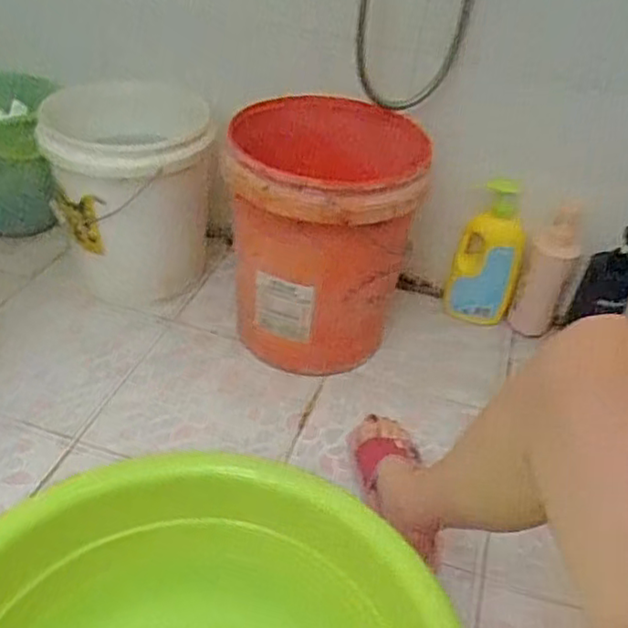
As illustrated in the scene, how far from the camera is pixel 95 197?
100.9 cm

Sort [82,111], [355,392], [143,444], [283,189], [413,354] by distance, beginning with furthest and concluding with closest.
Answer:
[82,111]
[413,354]
[355,392]
[143,444]
[283,189]

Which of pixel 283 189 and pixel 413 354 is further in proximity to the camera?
pixel 413 354

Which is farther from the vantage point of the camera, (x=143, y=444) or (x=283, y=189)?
(x=143, y=444)

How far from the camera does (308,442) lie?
3.230 feet

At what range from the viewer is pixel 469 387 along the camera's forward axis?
3.593 feet

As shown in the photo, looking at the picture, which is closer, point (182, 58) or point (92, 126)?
point (182, 58)

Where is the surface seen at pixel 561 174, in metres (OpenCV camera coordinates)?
(0.411, -0.231, 1.066)

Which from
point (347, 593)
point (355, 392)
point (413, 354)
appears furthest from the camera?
point (413, 354)

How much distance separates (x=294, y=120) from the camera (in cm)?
112.3

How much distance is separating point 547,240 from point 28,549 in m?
0.950

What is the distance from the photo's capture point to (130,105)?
126.7 cm

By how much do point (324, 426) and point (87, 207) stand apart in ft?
1.680

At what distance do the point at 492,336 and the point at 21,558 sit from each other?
0.902 meters

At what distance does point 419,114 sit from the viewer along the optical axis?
1132 millimetres

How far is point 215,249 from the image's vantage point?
1.262m

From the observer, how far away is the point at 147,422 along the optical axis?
38.51 inches

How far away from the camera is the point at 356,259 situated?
94.3 cm

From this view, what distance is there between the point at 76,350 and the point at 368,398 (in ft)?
1.663

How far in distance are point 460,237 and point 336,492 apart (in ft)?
2.277

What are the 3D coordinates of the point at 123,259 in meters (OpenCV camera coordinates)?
(-0.347, -0.099, 1.171)

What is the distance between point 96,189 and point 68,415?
0.355 m

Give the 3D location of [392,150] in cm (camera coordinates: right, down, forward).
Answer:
(13.4, -28.2, 110.4)
